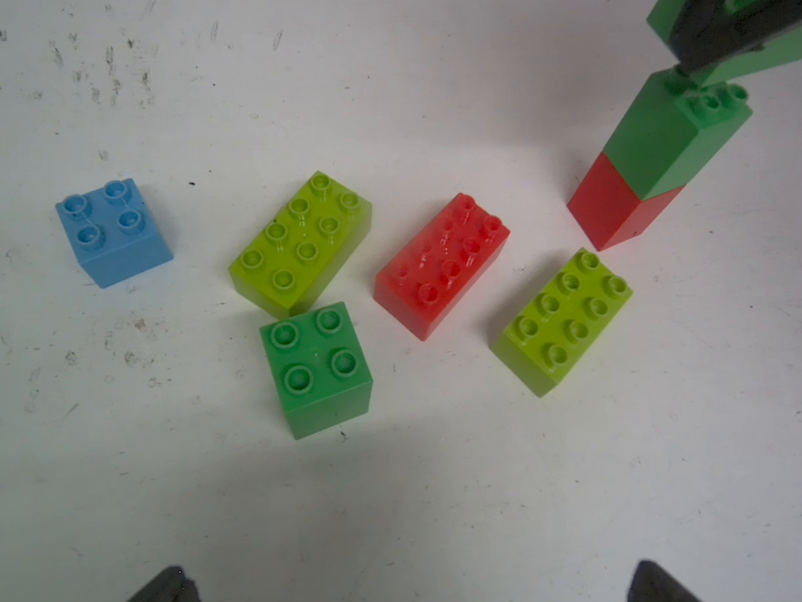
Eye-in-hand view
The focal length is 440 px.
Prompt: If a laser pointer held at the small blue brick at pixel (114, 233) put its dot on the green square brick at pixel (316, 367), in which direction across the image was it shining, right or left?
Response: Right.

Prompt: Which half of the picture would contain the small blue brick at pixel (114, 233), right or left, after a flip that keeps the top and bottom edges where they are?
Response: Right.

